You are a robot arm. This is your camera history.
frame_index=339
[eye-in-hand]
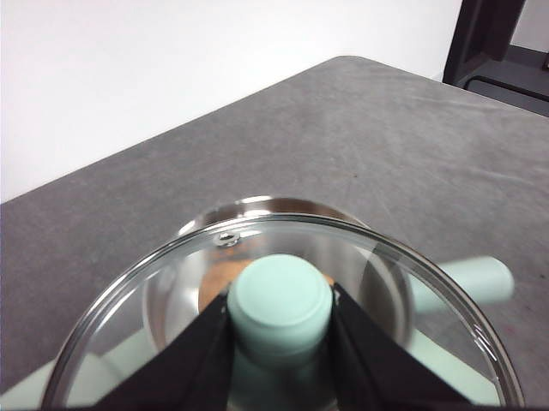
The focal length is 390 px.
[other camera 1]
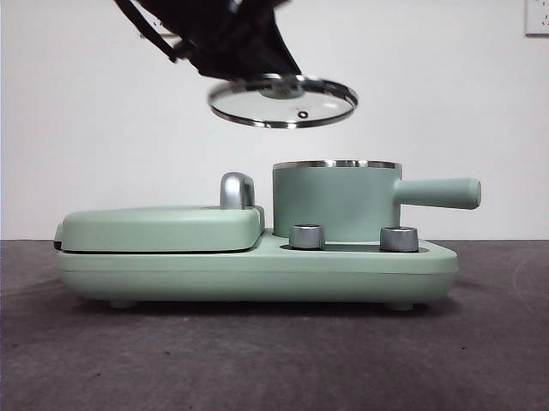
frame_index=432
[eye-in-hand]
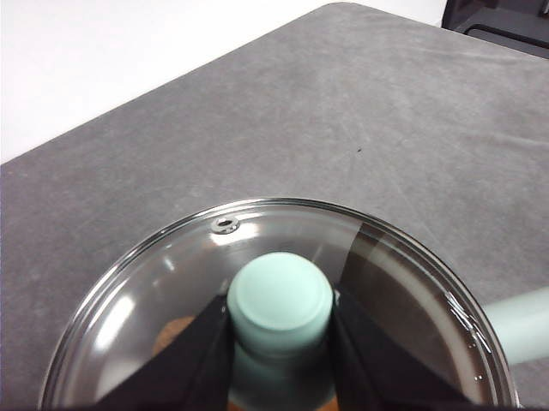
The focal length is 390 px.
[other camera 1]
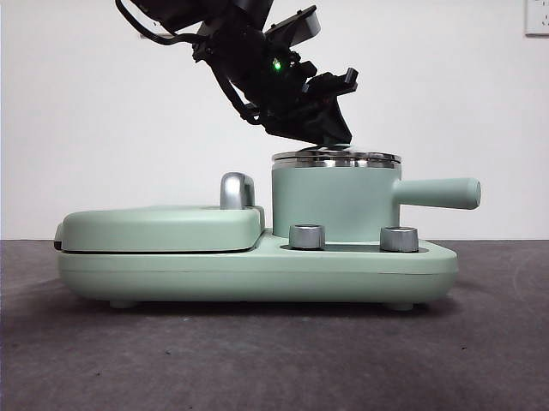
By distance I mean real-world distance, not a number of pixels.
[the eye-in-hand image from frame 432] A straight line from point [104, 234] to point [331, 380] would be 309 mm long.
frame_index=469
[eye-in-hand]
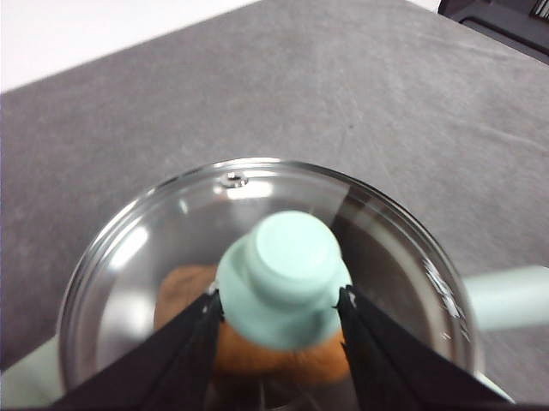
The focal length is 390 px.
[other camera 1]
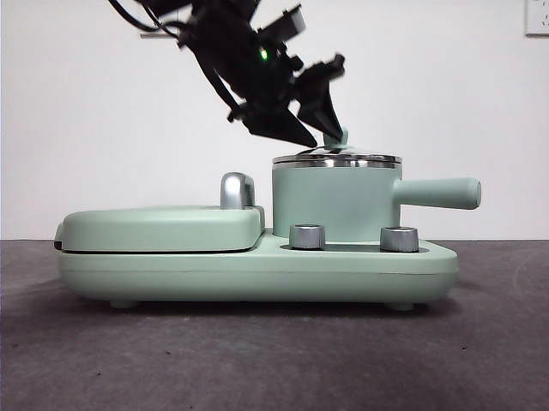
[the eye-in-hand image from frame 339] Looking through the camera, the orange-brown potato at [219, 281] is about 178 mm away.
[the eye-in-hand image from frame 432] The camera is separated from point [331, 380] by 111 mm.
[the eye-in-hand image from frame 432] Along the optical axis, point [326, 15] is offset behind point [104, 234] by 351 mm.
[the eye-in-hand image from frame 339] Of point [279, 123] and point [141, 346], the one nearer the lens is point [141, 346].
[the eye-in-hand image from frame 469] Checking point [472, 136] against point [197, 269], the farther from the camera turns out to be point [472, 136].
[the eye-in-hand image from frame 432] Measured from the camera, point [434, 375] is 74 mm away.
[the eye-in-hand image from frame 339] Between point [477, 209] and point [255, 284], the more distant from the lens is point [477, 209].
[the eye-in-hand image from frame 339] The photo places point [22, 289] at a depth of 397 mm.
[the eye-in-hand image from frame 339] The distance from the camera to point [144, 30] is 530 mm.
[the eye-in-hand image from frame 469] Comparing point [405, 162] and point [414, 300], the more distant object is point [405, 162].
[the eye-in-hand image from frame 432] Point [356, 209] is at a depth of 387 mm.
